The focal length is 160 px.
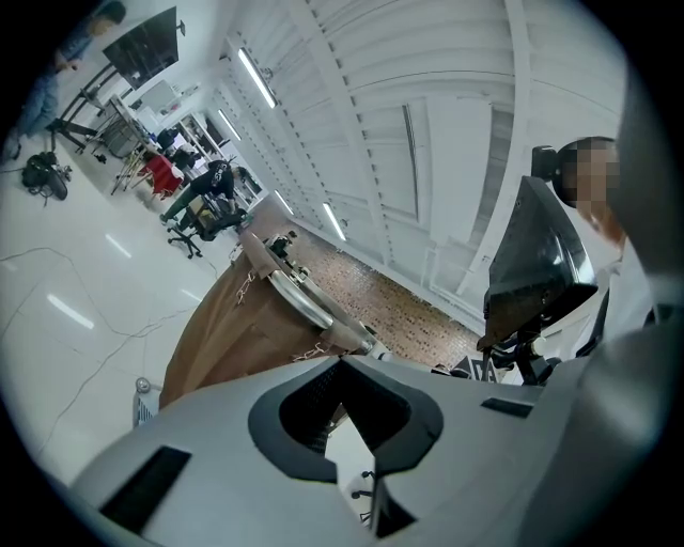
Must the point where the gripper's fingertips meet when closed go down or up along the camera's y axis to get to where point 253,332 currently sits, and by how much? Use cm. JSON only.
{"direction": "down", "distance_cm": 5.4}

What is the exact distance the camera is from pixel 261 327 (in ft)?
0.82

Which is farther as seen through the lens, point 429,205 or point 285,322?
point 429,205

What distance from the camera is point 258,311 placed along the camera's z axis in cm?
25.3

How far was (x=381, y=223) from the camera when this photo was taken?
2.78m

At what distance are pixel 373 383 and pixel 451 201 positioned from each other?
1963 mm

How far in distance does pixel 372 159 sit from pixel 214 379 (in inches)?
98.36

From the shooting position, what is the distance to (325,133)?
2.06 m

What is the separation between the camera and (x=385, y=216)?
2.62 metres

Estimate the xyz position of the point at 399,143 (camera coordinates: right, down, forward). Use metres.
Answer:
(0.628, -1.425, 1.485)

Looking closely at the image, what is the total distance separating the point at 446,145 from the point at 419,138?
33.5cm

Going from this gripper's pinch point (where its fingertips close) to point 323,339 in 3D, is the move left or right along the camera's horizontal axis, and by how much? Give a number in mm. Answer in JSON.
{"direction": "left", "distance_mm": 42}

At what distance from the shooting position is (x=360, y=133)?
66.36 inches

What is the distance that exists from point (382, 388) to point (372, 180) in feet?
8.46

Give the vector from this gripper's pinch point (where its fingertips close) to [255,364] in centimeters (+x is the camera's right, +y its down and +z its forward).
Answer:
(-16.1, 11.3, 13.0)

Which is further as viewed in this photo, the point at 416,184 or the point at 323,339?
the point at 416,184

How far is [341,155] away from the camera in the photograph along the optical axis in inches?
87.59

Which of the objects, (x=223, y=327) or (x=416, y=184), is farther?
(x=416, y=184)

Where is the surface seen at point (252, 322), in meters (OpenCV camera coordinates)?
(-0.155, 0.089, 0.250)

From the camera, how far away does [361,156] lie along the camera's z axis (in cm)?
192.6

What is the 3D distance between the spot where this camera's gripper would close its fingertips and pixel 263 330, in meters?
0.21

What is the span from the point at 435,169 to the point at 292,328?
184.4 cm

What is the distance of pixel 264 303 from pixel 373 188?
8.153 ft

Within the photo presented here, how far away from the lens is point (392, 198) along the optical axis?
2.20 meters

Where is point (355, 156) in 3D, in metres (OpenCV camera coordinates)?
(0.167, -1.565, 1.944)
